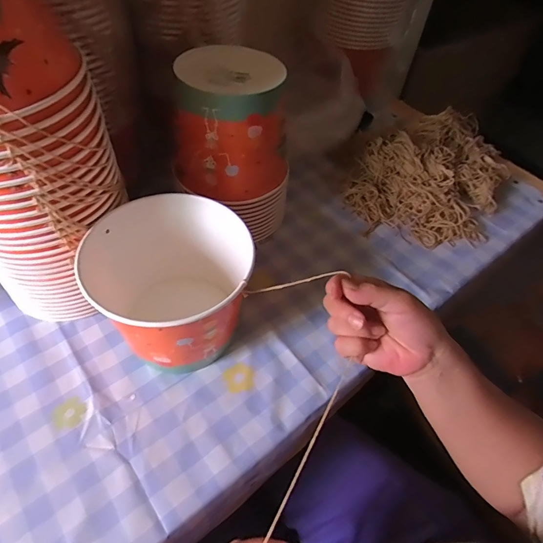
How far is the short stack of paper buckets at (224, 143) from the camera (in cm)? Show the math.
Opposite edges: (252, 48), (255, 242)
Actual size ≈ 26.0 cm
Apparent size = √((255 − 252)² + (242 − 48)²) = 194 px
Focal length ≈ 380 px
Depth = focal length × actual size ÷ apparent size = 380 × 26.0 ÷ 194 = 50.9 cm
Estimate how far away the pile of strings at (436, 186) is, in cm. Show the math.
Opposite edges: (362, 153), (497, 205)
Actual size ≈ 25.0 cm
Apparent size = √((497 − 362)² + (205 − 153)²) = 145 px
Depth = focal length × actual size ÷ apparent size = 380 × 25.0 ÷ 145 = 65.5 cm
